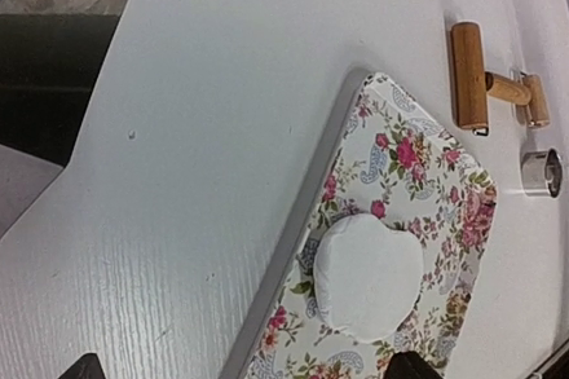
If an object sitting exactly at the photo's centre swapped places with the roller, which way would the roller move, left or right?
Left.
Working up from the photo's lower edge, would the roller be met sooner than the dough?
No.
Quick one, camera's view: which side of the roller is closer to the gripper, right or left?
Left.
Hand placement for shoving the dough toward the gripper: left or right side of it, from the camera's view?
Right.
